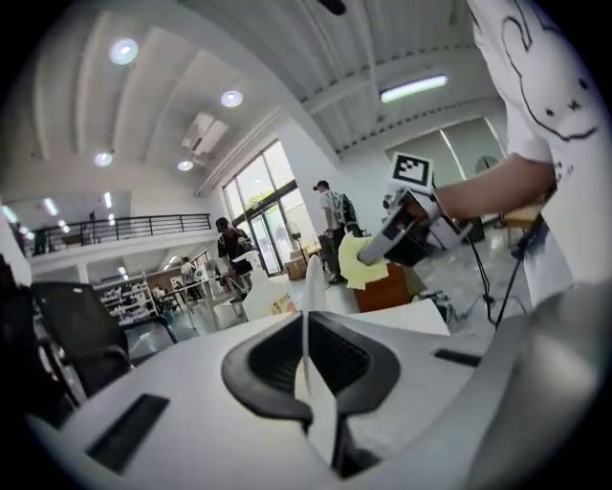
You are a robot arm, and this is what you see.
Seen from the camera, the spot at (174, 220) lies at a depth of 4.27 meters.
In this image, the spot at (192, 171) is behind the spot at (286, 264) by roughly 1.00 meters.
As the crow flies, the spot at (192, 171) to the spot at (228, 178) is 1.65 meters.
The spot at (395, 168) lies at roughly 0.18 meters from the camera.
The estimated depth of the spot at (393, 195) from the camera is 0.21 meters.
Along the camera's viewing axis, the spot at (228, 178) is 5.14 meters out.
